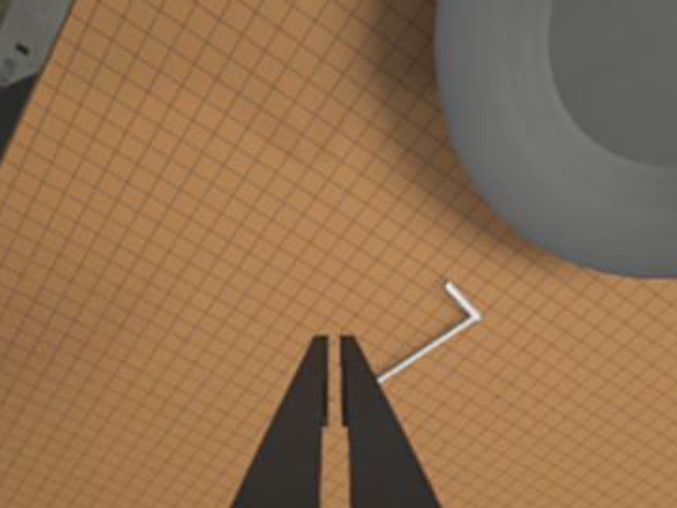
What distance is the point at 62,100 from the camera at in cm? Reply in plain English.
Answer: Relative to the camera, the point at 62,100 sits at a depth of 22.0cm.
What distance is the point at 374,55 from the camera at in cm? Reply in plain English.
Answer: Relative to the camera, the point at 374,55 sits at a depth of 21.2cm.
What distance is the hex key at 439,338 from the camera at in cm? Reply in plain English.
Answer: Relative to the camera, the hex key at 439,338 sits at a depth of 27.0cm.
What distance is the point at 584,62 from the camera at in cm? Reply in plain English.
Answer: Relative to the camera, the point at 584,62 sits at a depth of 20.9cm.
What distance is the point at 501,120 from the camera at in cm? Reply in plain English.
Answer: Relative to the camera, the point at 501,120 sits at a depth of 21.0cm.
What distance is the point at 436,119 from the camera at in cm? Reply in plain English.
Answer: Relative to the camera, the point at 436,119 sits at a depth of 22.3cm.
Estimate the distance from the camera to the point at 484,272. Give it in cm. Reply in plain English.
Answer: By my estimate, the point at 484,272 is 25.6cm from the camera.
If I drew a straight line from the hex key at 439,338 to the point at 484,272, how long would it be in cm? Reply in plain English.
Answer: The hex key at 439,338 and the point at 484,272 are 3.8cm apart.
